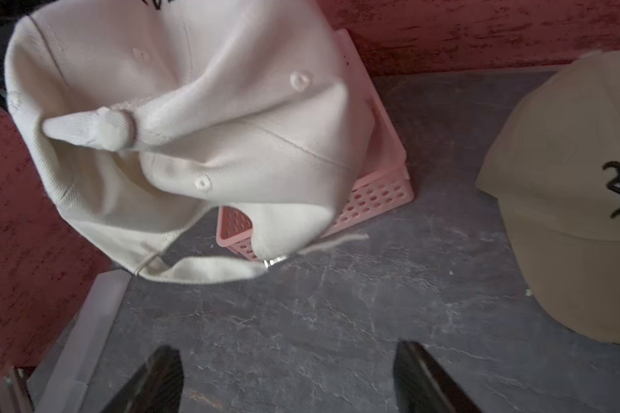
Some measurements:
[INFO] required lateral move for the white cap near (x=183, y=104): left
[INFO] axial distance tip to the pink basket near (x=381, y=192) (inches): 11
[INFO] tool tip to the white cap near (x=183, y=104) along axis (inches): 3
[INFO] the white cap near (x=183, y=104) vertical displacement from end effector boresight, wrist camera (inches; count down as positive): -2
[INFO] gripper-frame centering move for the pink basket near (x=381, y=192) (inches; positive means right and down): [4, 4]
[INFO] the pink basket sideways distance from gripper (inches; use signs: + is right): 4
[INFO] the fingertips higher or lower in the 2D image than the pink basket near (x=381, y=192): lower
